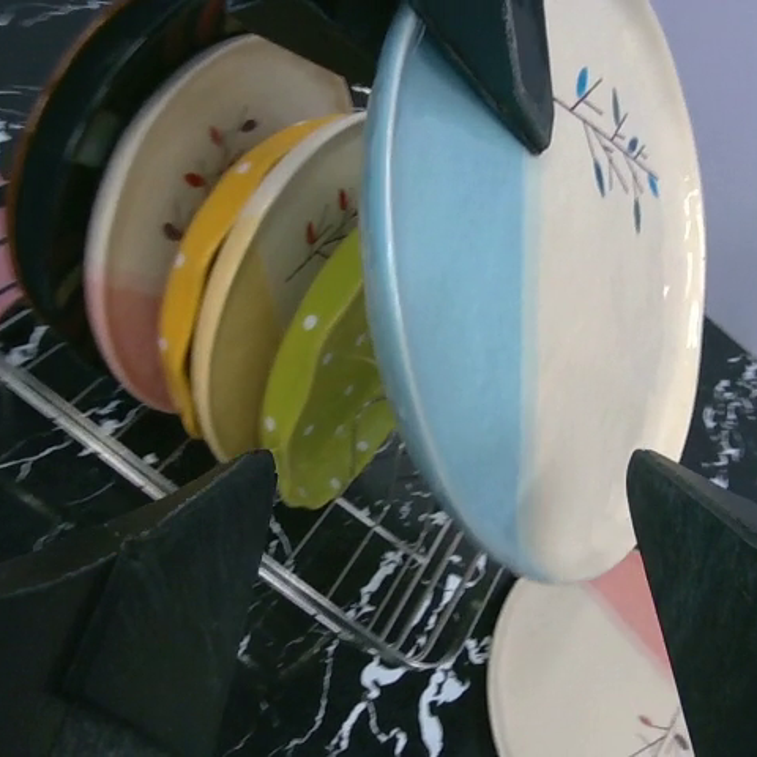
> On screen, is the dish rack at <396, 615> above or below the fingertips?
below
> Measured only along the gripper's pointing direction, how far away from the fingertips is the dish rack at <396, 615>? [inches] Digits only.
2.3
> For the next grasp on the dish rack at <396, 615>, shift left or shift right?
left
